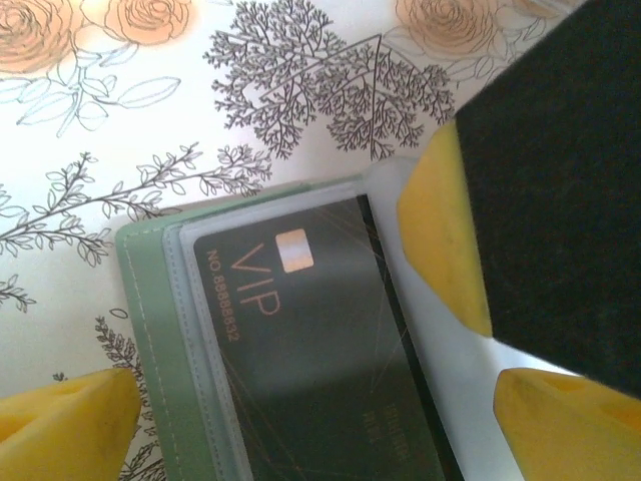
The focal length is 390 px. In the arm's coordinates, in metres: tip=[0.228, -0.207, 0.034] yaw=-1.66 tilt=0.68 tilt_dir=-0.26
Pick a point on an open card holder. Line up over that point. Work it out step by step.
Open card holder: at (139, 301)
Going straight down, the gripper lands at: (325, 378)
Offset right in the image ≈ -0.052 m
Offset up in the image ≈ 0.021 m
Image right, in the arm's axes = (cos(yaw), sin(yaw)) = (cos(-1.66), sin(-1.66)) = (-0.089, -0.996)
Image up, in the arm's axes = (-sin(yaw), cos(yaw)) = (0.996, -0.089)
Move = offset right * image right + offset up * image up = -0.052 * (-0.089, -0.996) + 0.021 * (0.996, -0.089) = (0.026, 0.050) m
Goal = tip + move = (0.228, -0.207) + (0.026, 0.050) = (0.254, -0.157) m
Distance to move = sqrt(0.026^2 + 0.050^2) = 0.056 m
Lined up before the move (within 0.02 m)? 0.056 >= 0.02, so no
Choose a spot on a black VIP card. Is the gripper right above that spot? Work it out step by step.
Black VIP card: at (300, 341)
Going straight down, the gripper lands at: (325, 378)
Offset right in the image ≈ -0.007 m
Offset up in the image ≈ 0.009 m
Image right, in the arm's axes = (cos(yaw), sin(yaw)) = (cos(-1.66), sin(-1.66)) = (-0.089, -0.996)
Image up, in the arm's axes = (-sin(yaw), cos(yaw)) = (0.996, -0.089)
Move = offset right * image right + offset up * image up = -0.007 * (-0.089, -0.996) + 0.009 * (0.996, -0.089) = (0.010, 0.006) m
Goal = tip + move = (0.228, -0.207) + (0.010, 0.006) = (0.238, -0.201) m
Distance to move = sqrt(0.010^2 + 0.006^2) = 0.012 m
Lined up (within 0.02 m)? 0.012 < 0.02, so yes
